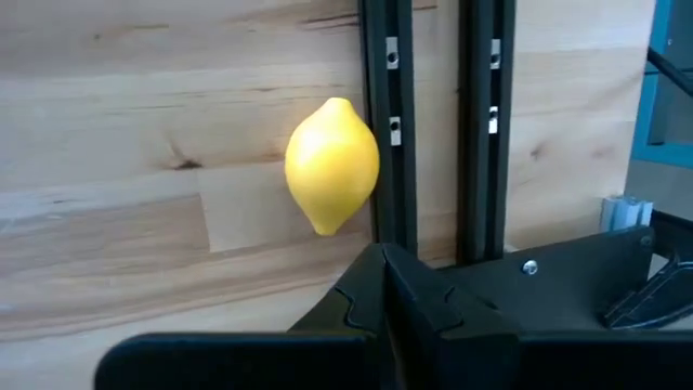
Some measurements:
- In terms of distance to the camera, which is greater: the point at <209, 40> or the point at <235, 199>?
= point at <235, 199>
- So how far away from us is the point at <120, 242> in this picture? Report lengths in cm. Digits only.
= 17.1
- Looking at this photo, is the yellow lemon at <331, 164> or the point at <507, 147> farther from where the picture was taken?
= point at <507, 147>
